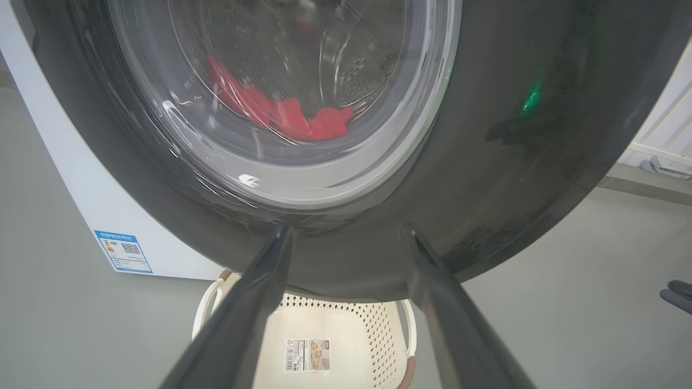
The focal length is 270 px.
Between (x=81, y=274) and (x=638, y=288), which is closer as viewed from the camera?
(x=81, y=274)

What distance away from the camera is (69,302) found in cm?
44.3

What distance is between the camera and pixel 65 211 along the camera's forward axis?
0.58m

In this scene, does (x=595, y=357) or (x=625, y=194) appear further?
(x=625, y=194)

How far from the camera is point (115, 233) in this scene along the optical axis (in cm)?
41.7

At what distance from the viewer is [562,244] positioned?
0.83 meters

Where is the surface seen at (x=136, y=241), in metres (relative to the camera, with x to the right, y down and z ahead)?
(-0.352, 0.086, 0.430)

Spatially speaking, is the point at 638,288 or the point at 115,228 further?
the point at 638,288

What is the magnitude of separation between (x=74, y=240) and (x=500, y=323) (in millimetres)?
935

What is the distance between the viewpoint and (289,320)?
0.49m

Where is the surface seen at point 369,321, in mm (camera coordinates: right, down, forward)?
(44, 249, 494)

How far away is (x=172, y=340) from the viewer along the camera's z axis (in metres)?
0.43

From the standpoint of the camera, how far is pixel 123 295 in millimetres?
474

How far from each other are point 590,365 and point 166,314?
85.4 centimetres

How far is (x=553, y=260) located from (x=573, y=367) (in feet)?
1.06

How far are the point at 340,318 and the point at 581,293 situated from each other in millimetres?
660

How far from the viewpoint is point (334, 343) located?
47.6 centimetres

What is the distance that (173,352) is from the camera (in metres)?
0.42

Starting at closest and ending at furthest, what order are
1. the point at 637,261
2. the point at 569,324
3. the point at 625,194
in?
the point at 569,324 < the point at 637,261 < the point at 625,194

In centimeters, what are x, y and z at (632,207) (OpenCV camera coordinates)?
(128.2, 7.8, 112.1)

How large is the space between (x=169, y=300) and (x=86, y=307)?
0.452 ft

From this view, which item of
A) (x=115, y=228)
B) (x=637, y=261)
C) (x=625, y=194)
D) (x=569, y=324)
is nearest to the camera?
(x=115, y=228)

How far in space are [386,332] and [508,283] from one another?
41.0cm
